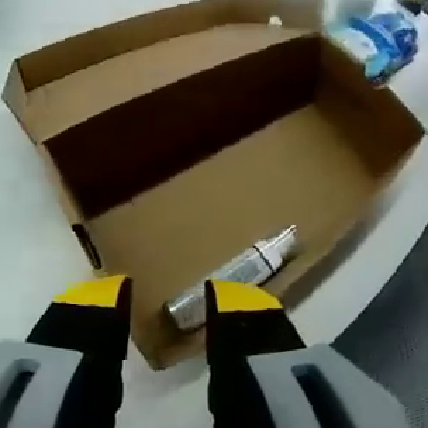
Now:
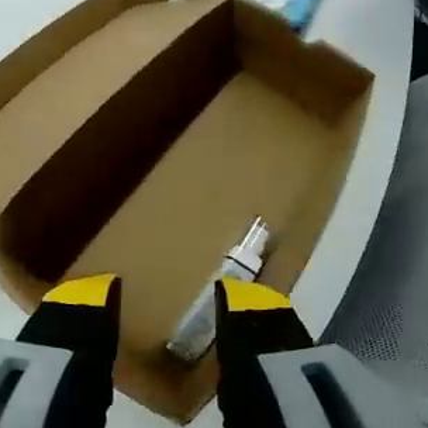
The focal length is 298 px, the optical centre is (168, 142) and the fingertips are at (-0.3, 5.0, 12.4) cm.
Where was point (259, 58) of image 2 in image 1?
[332, 96]
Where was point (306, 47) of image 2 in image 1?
[373, 91]
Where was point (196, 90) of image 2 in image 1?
[269, 105]
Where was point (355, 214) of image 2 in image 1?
[378, 257]
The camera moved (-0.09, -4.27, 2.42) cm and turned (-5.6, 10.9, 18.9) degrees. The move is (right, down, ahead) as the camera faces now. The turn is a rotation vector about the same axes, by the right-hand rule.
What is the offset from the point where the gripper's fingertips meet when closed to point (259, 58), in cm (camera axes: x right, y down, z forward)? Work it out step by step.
Match in image 1: (332, 96)
Lens distortion: too large to triangulate
Depth ≈ 28.6 cm
Right of the camera ≈ 9.3 cm
Down from the camera ≈ -8.6 cm
Offset = (right, down, depth) - fingertips = (9.3, -8.6, 28.6) - (-0.3, 5.0, 12.4) = (9.6, -13.6, 16.2) cm
Is that point where the fingertips would close? no
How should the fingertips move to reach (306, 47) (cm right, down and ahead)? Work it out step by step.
Match in image 1: (373, 91)
Lens distortion: too large to triangulate
Depth ≈ 24.0 cm
Right of the camera ≈ 12.5 cm
Down from the camera ≈ -8.7 cm
Offset = (right, down, depth) - fingertips = (12.5, -8.7, 24.0) - (-0.3, 5.0, 12.4) = (12.8, -13.7, 11.6) cm
Is that point where the fingertips would close? no
